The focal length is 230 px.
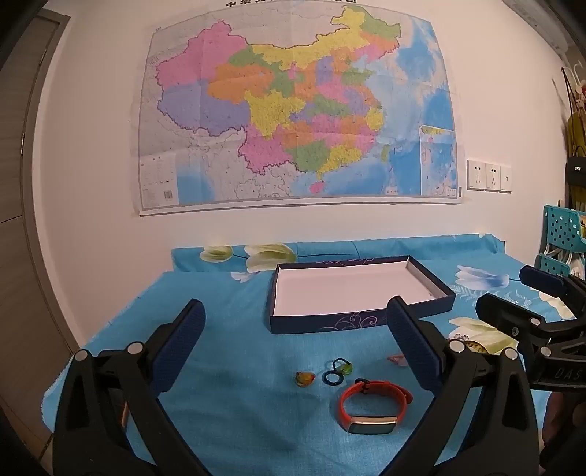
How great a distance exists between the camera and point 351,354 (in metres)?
0.246

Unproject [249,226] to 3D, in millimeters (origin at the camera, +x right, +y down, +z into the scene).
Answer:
(-111, -22, 543)

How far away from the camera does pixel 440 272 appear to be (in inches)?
16.45

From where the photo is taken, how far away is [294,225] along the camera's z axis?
1.777ft

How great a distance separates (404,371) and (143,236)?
0.685m

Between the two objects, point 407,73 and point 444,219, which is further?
point 444,219

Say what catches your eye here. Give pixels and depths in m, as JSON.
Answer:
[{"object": "blue cloth", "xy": [227, 410], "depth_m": 0.166}]

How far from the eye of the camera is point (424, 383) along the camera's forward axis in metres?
0.061

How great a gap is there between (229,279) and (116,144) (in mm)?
550

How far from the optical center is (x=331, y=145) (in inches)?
19.29

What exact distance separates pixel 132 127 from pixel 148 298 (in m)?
0.488

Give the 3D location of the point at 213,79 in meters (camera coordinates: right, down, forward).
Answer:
(-0.207, -0.398, 0.445)

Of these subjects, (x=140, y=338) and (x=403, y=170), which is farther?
(x=403, y=170)

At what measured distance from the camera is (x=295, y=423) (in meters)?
0.155

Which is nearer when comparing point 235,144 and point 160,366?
point 160,366

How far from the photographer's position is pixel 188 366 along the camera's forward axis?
0.219m

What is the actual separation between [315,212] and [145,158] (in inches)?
19.26

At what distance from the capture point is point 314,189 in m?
0.520
